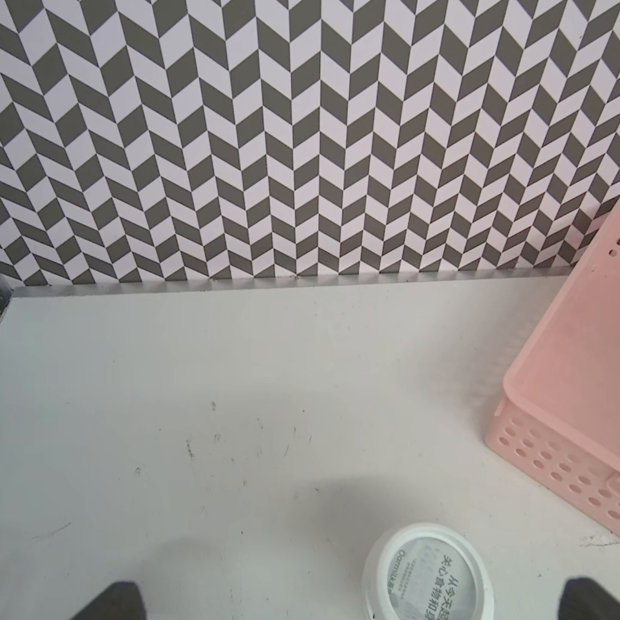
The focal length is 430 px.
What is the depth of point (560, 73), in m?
0.391
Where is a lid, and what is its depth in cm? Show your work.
Location: (428, 586)
Edge pixels: (366, 605), (492, 595)
Size in pixels = √((492 − 366)² + (605 − 595)²) = 126 px
Physical size ≈ 7.0 cm
Distance = focal length × physical size ÷ size in pixels = 430 × 7.0 ÷ 126 = 23.9 cm
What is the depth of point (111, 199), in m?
0.428
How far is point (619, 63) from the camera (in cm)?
38.9
